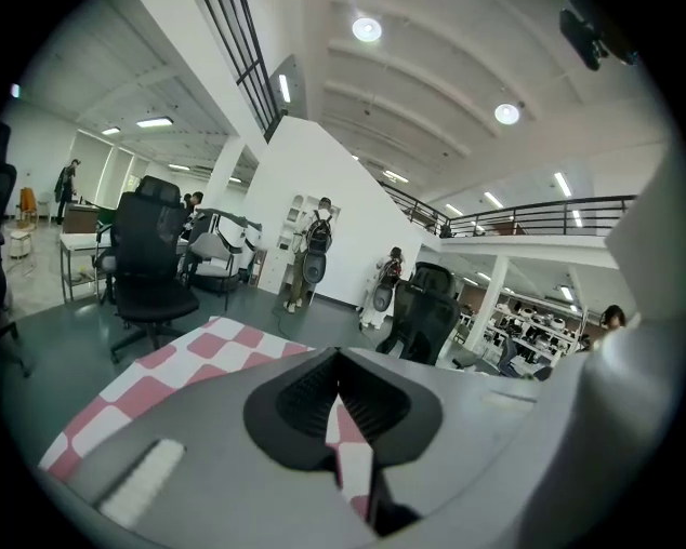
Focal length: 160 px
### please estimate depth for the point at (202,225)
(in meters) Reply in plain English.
From where the picture was taken, the point at (202,225) is about 1.611 m away.

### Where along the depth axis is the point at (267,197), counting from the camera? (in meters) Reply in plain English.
From the lens, the point at (267,197) is about 2.865 m away.

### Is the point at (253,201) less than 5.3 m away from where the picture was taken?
yes

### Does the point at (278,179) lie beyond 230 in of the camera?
no

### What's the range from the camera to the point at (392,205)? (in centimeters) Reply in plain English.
The point at (392,205) lies at roughly 331.0 cm from the camera.

